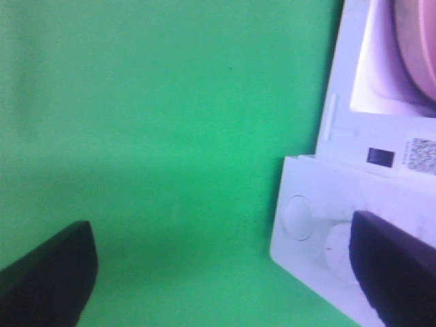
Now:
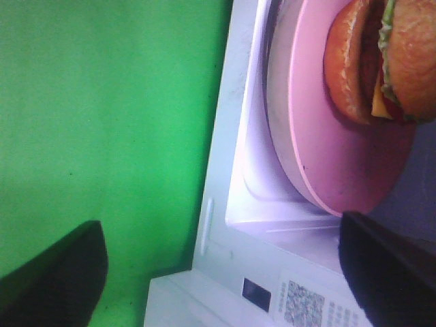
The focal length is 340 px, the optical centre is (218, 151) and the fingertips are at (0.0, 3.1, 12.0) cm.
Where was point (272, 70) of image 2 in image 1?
out of view
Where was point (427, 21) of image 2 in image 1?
out of view
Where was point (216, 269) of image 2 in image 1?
[341, 148]
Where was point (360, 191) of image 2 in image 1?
out of view
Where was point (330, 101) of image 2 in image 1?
out of view
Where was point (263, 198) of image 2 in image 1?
[384, 96]
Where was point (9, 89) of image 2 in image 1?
out of view
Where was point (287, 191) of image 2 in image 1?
[403, 94]
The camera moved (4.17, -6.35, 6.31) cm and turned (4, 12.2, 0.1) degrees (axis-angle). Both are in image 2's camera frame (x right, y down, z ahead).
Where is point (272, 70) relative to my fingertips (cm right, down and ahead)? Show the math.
Same point in image 1: out of view, so can't triangulate
Depth by eye ≈ 21.5 cm
Right of the camera = (x - centre x) * depth / focal length = (272 - 218) * 21.5 / 340 = 3.4 cm
Down from the camera = (y - centre y) * depth / focal length = (70 - 151) * 21.5 / 340 = -5.1 cm
Offset = (right, down, depth) - fingertips = (3.4, -5.1, 21.5) - (0.0, 3.1, 12.0) = (3.4, -8.2, 9.5) cm
Between the fingers? no
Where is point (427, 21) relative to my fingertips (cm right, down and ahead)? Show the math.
Same point in image 1: out of view, so can't triangulate
Depth by eye ≈ 21.1 cm
Right of the camera ≈ 12.8 cm
Down from the camera ≈ -8.0 cm
Offset = (right, down, depth) - fingertips = (12.8, -8.0, 21.1) - (0.0, 3.1, 12.0) = (12.8, -11.1, 9.1) cm
Between the fingers? no
